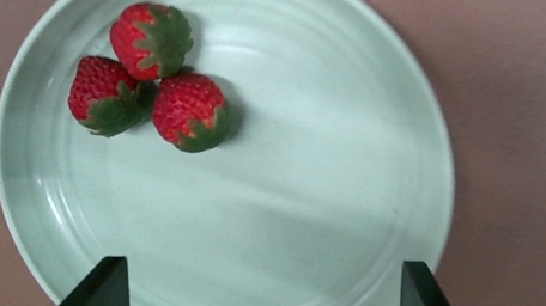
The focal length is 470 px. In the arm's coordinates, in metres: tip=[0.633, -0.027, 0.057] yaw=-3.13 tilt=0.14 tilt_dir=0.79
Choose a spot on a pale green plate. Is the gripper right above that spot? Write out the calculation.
Pale green plate: at (303, 178)
Spot straight below the gripper: (285, 220)
Offset right in the picture ≈ 0.009 m
Offset up in the picture ≈ 0.021 m
Picture right, in the arm's axes = (cos(yaw), sin(yaw)) = (cos(-3.13), sin(-3.13)) = (-1.000, -0.012)
Picture up, in the arm's axes = (-sin(yaw), cos(yaw)) = (0.012, -1.000)
Move = offset right × picture right + offset up × picture up = 0.009 × (-1.000, -0.012) + 0.021 × (0.012, -1.000) = (-0.009, -0.021) m
New position = tip + move = (0.633, -0.027) + (-0.009, -0.021) = (0.624, -0.048) m
Distance to move = √((-0.009)² + (-0.021)²) = 0.023 m
Lined up (within 0.02 m)? 0.023 ≥ 0.02, so no
